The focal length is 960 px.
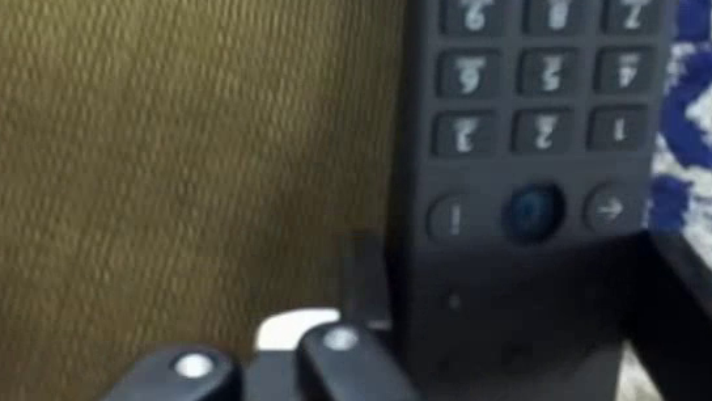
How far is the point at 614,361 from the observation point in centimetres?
16.6

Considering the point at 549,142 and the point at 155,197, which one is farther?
the point at 155,197

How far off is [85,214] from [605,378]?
0.235 meters

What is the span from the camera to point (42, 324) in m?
0.365

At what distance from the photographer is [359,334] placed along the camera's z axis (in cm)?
12.5

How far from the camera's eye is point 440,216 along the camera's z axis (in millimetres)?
149

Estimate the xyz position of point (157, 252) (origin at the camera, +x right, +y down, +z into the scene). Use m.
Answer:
(-0.077, 0.020, 0.372)

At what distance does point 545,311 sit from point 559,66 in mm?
40

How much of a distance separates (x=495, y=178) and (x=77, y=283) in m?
0.254

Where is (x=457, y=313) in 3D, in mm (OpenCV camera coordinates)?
(16, 18, 155)

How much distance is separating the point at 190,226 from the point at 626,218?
239 mm

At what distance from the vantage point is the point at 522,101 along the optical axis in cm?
14.7

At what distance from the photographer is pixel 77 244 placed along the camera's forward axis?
0.360m

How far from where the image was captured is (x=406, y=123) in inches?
5.75

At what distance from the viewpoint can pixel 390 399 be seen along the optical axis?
0.108 m

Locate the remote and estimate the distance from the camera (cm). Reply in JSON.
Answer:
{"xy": [551, 64], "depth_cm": 14.7}

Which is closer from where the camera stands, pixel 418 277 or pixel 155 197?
pixel 418 277
